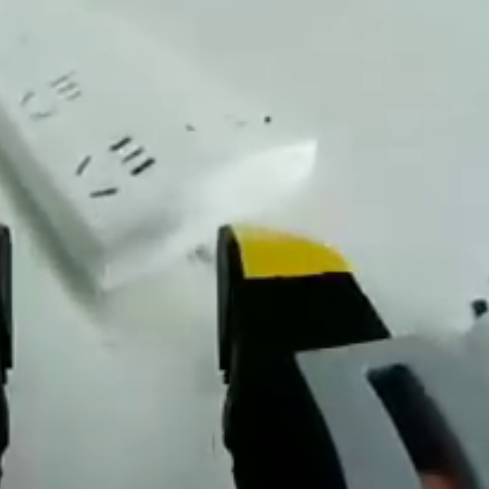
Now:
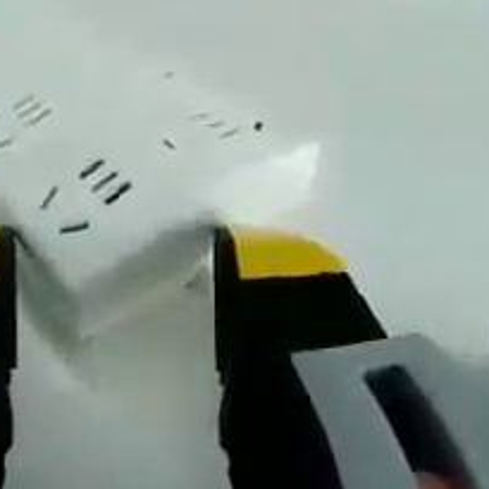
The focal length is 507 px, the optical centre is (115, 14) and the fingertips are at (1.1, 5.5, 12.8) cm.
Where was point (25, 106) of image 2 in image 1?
[61, 84]
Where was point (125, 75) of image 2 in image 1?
[147, 62]
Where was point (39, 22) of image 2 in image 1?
[78, 11]
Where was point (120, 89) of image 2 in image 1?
[143, 75]
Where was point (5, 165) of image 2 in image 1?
[44, 135]
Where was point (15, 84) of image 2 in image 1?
[51, 63]
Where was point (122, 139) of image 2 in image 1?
[148, 120]
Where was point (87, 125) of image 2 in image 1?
[116, 105]
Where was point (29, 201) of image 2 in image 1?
[65, 167]
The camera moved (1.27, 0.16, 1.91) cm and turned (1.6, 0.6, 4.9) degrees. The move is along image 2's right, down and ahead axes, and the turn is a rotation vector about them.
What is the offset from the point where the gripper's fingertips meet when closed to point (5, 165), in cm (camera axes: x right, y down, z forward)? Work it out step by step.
Match in image 1: (44, 135)
Lens distortion: too large to triangulate
Estimated depth ~ 15.0 cm
Right of the camera ~ -3.4 cm
Down from the camera ~ 4.7 cm
Offset = (right, down, depth) - fingertips = (-3.4, 4.7, 15.0) - (1.1, 5.5, 12.8) = (-4.5, -0.8, 2.2) cm
Between the fingers? no
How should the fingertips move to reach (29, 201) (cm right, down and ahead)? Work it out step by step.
Match in image 1: (65, 167)
Lens distortion: too large to triangulate
Estimated depth ~ 13.5 cm
Right of the camera ~ -2.4 cm
Down from the camera ~ 5.3 cm
Offset = (right, down, depth) - fingertips = (-2.4, 5.3, 13.5) - (1.1, 5.5, 12.8) = (-3.5, -0.2, 0.7) cm
Between the fingers? maybe
